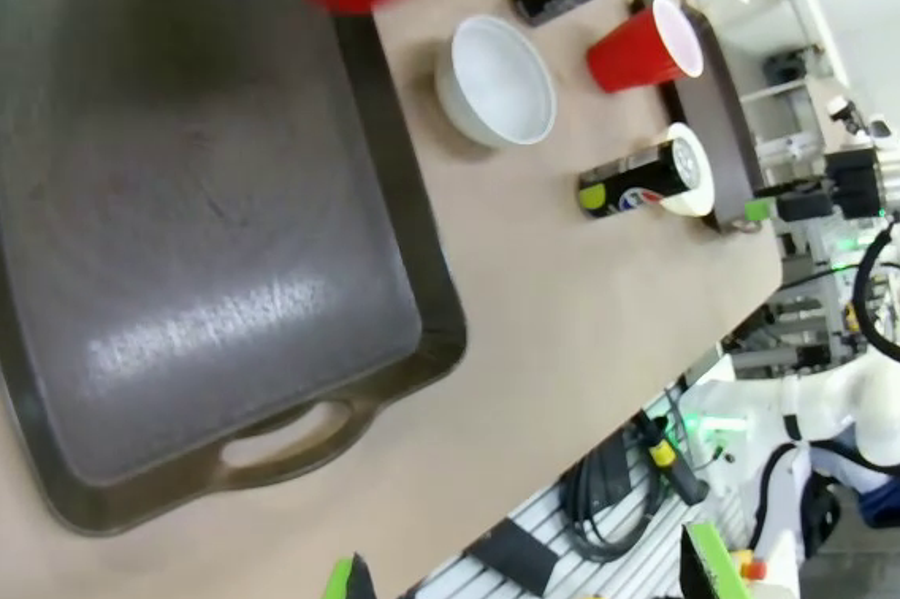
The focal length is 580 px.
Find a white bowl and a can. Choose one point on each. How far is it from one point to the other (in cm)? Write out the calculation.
White bowl: pixel (495, 87), depth ≈ 46.9 cm
Can: pixel (659, 171), depth ≈ 48.3 cm
Offset in the image plane ≈ 16.2 cm
Depth offset = 48.3 - 46.9 = 1.4 cm
Total distance = sqrt(offset in the image plane^2 + depth offset^2) = sqrt(16.2^2 + 1.4^2) = 16.3 cm
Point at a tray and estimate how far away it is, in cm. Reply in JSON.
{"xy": [221, 259], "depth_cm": 29.5}
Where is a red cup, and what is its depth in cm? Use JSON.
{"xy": [653, 48], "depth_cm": 53.5}
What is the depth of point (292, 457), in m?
0.296
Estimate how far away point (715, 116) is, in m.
0.873
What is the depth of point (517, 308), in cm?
47.0
